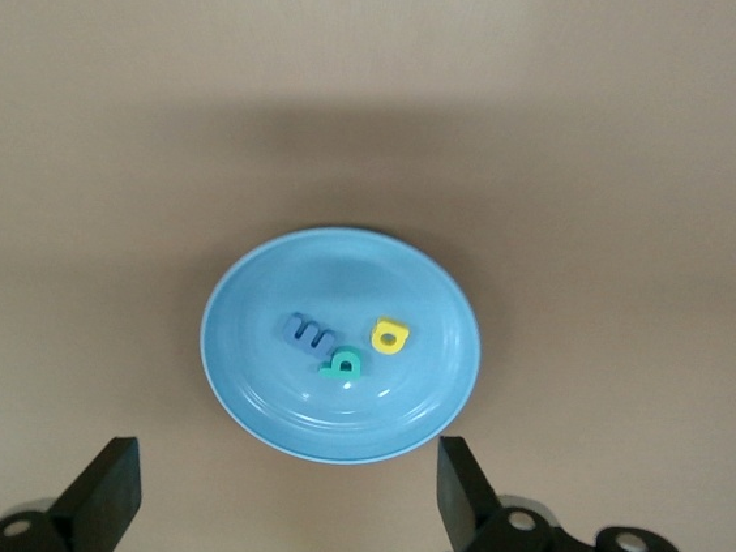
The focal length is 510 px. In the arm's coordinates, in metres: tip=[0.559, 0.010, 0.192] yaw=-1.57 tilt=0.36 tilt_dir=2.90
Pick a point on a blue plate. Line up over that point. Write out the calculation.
Blue plate: at (339, 277)
Spot straight below the gripper: (330, 233)
Gap right in the picture ≈ 0.005 m
Gap up in the picture ≈ -0.040 m
Picture right, in the arm's axes = (cos(yaw), sin(yaw)) = (cos(-1.57), sin(-1.57)) = (0.001, -1.000)
Picture up, in the arm's axes = (-sin(yaw), cos(yaw)) = (1.000, 0.001)
Move = gap right · picture right + gap up · picture up = 0.005 · (0.001, -1.000) + (-0.040) · (1.000, 0.001) = (-0.040, -0.005) m
Target = tip + move = (0.559, 0.010) + (-0.040, -0.005) = (0.519, 0.005) m
Distance to move = √((-0.040)² + (-0.005)²) = 0.040 m
Lined up to begin with (within 0.02 m)? 0.040 ≥ 0.02, so no
